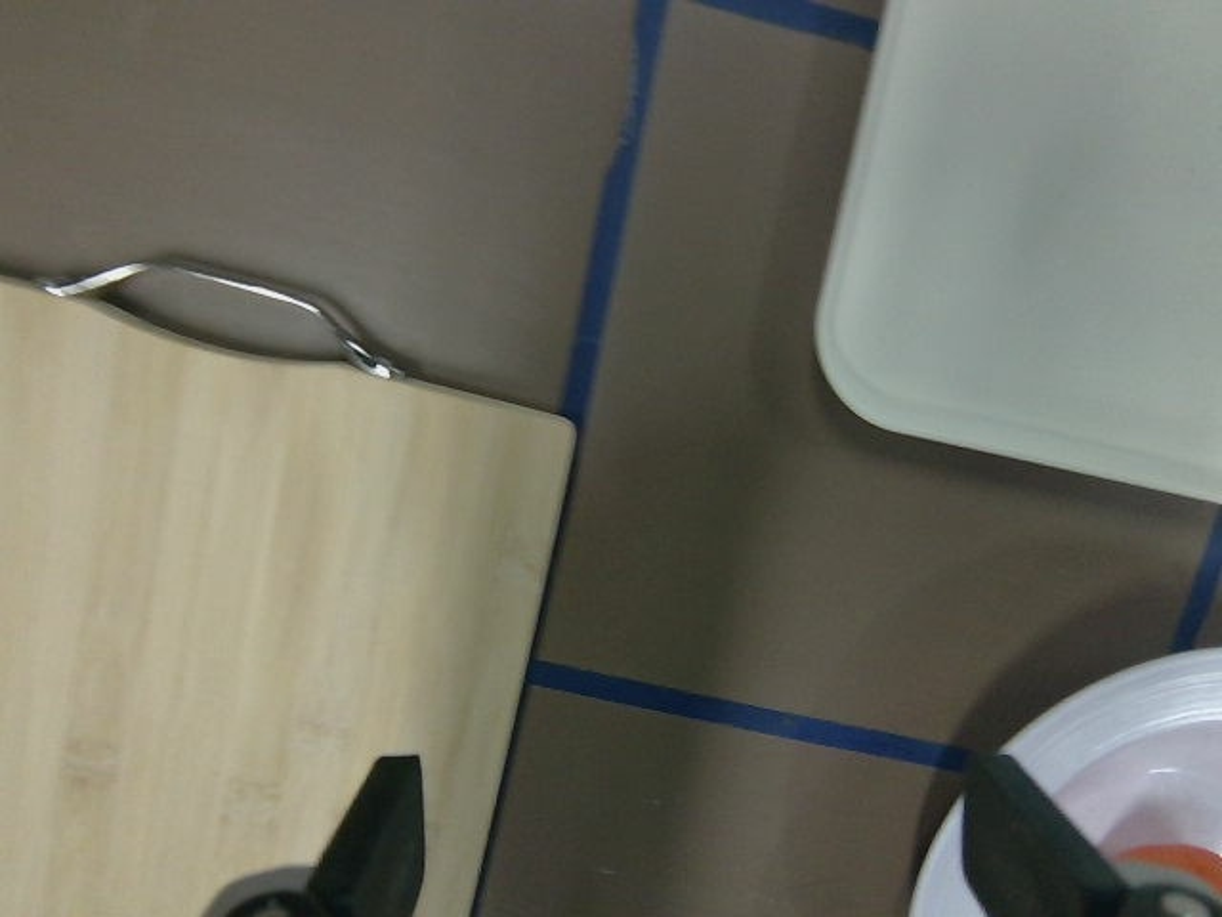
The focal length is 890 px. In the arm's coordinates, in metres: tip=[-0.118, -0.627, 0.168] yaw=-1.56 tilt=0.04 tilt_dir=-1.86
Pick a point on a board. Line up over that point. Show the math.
Board: pixel (251, 631)
Where the gripper would land: (633, 558)
Gap right in the picture ≈ -0.139 m
Gap up in the picture ≈ -0.021 m
Picture right, in the arm's axes = (cos(yaw), sin(yaw)) = (cos(-1.56), sin(-1.56)) = (0.011, -1.000)
Picture up, in the arm's axes = (-sin(yaw), cos(yaw)) = (1.000, 0.011)
Move = gap right × picture right + gap up × picture up = -0.139 × (0.011, -1.000) + (-0.021) × (1.000, 0.011) = (-0.023, 0.139) m
Target = tip + move = (-0.118, -0.627) + (-0.023, 0.139) = (-0.141, -0.488) m
Distance to move = √((-0.023)² + 0.139²) = 0.141 m
Lined up before moving (within 0.02 m)? 0.141 ≥ 0.02, so no
